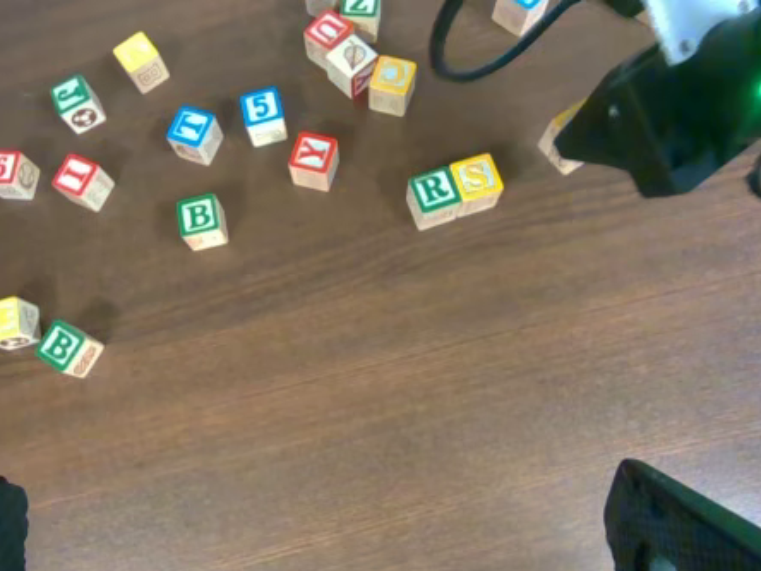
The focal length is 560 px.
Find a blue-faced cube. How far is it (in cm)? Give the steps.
Position in the image: (192, 131)
Edge pixels: (170, 126), (220, 143)
Apparent size = √((220 − 170)² + (143 − 126)²) = 53 px
Actual size ≈ 4.2 cm
Distance = focal length × actual size / apparent size = 560 × 4.2 / 53 = 44.4 cm
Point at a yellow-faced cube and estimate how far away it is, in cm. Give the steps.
Position in the image: (11, 316)
Edge pixels: (11, 297), (11, 348)
Apparent size = 348 − 297 = 51 px
Actual size ≈ 4.0 cm
Distance = focal length × actual size / apparent size = 560 × 4.0 / 51 = 43.9 cm
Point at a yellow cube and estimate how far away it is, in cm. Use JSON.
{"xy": [136, 52], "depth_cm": 46.4}
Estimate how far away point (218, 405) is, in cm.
41.0
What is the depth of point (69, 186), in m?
0.440
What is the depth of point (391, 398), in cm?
39.5
